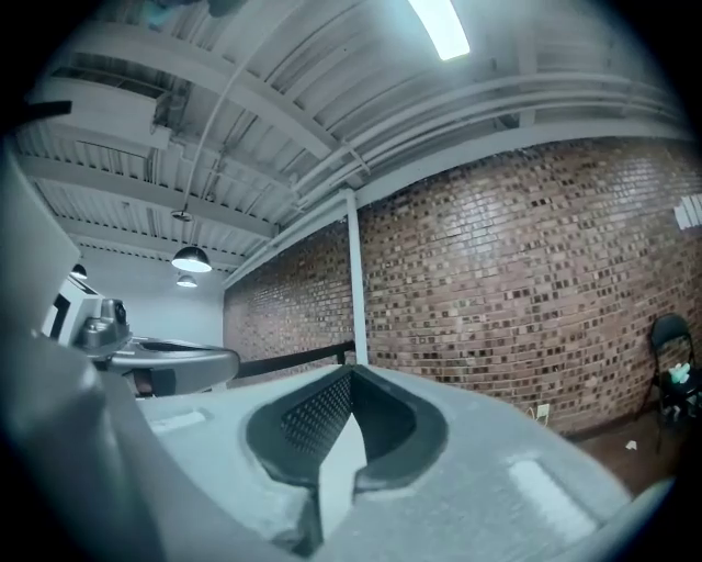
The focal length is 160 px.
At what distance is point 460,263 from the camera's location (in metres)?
1.091

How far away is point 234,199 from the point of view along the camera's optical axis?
1.993 metres

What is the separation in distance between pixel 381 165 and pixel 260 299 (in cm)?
291.7

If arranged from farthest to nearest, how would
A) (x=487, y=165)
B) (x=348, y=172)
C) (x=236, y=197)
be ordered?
(x=236, y=197)
(x=348, y=172)
(x=487, y=165)

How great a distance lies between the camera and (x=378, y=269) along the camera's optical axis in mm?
1498

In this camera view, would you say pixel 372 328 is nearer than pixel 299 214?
Yes

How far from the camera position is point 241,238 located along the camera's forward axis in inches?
122.04

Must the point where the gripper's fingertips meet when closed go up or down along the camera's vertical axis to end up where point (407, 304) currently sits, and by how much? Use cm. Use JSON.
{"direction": "down", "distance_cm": 12.7}

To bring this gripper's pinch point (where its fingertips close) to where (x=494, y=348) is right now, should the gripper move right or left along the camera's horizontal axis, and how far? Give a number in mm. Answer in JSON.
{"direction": "right", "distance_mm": 960}

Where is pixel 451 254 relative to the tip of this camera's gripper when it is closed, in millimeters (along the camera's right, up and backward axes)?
(753, 266, -1030)

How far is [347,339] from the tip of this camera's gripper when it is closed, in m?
1.583

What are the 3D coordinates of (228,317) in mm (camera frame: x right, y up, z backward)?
(-3661, -1048, -4193)

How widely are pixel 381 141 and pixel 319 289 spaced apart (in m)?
1.801

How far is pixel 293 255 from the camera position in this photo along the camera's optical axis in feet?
7.828

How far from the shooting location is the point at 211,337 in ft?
13.731

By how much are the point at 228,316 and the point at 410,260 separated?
515.2 cm

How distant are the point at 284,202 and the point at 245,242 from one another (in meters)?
1.692

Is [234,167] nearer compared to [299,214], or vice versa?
[234,167]

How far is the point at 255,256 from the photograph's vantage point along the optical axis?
2.978 metres

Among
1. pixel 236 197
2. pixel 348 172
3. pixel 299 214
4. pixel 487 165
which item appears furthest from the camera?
pixel 299 214

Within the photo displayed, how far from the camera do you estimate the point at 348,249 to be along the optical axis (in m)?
1.751

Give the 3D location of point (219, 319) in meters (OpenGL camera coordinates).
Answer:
(-4.339, -1.232, -4.522)

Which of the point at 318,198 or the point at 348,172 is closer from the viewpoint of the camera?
the point at 348,172

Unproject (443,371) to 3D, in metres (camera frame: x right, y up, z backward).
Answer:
(0.672, -0.658, -1.048)

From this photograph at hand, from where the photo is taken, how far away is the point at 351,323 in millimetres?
1598

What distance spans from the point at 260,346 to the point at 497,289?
340.5 cm

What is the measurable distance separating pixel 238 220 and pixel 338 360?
8.313ft
